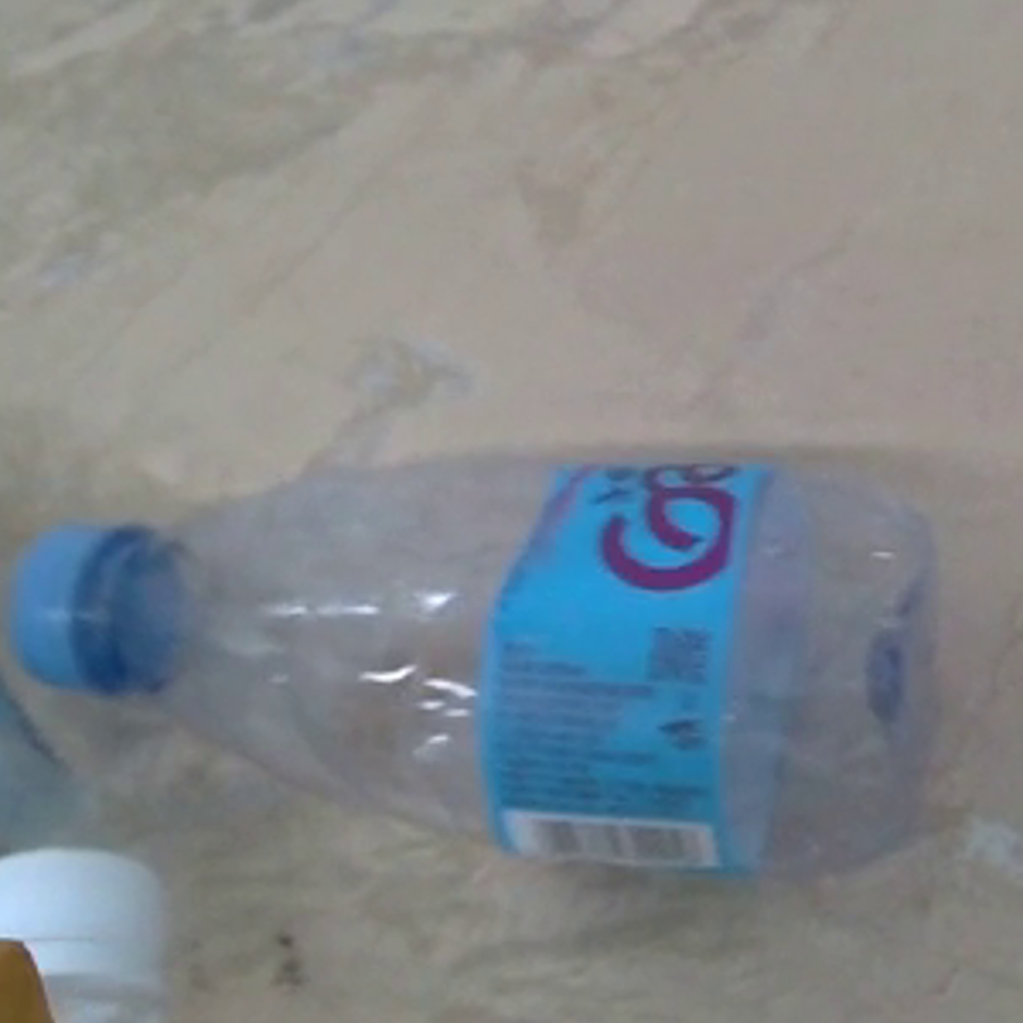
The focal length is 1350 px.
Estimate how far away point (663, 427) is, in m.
0.290
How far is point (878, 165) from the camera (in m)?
0.326
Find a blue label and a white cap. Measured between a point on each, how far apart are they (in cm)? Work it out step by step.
Blue label: at (608, 642), depth: about 19.9 cm
White cap: at (86, 908), depth: about 20.1 cm
Difference across the image: about 8.8 cm
Depth difference = 20.1 - 19.9 = 0.2 cm
Total distance = sqrt(difference across the image^2 + depth difference^2) = sqrt(8.8^2 + 0.2^2) = 8.8 cm
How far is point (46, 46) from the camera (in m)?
0.415
